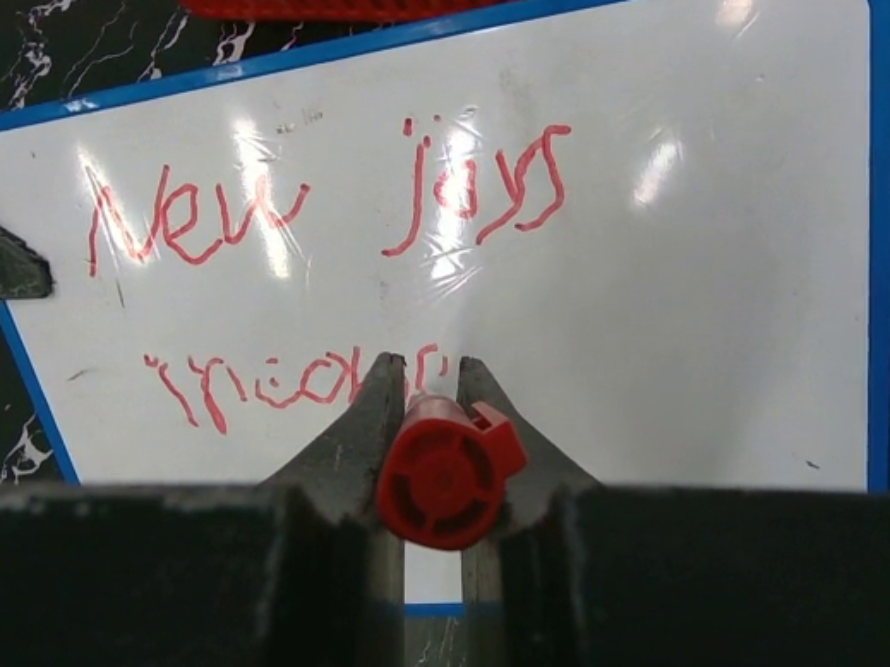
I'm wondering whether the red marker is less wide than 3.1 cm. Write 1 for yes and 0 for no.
1
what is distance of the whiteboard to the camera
19.7 cm
